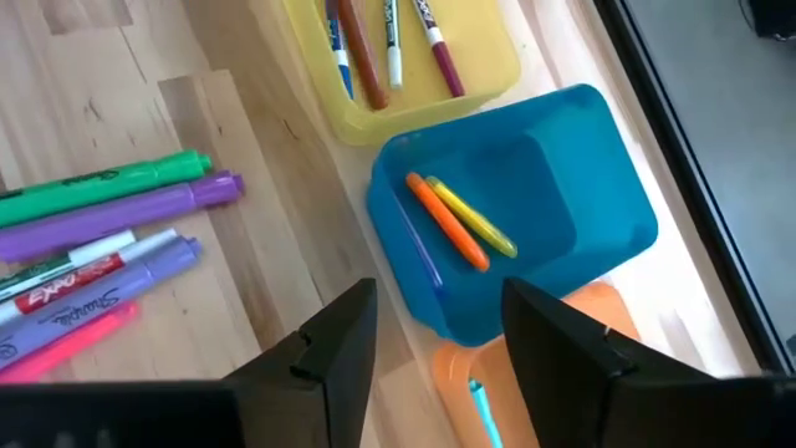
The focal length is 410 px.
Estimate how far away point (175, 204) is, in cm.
23.3
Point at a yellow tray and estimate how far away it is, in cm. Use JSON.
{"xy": [468, 31], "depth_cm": 30.9}
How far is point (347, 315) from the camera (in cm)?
8.1
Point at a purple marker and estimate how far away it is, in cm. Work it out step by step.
Pixel: (117, 288)
Edge pixels: (89, 285), (104, 313)
Span in pixels = √((104 - 89)² + (313 - 285)²) = 32 px
Physical span ≈ 1.6 cm
Distance = focal length · physical span / span in pixels = 410 · 1.6 / 32 = 20.5 cm
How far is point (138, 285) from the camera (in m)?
0.219
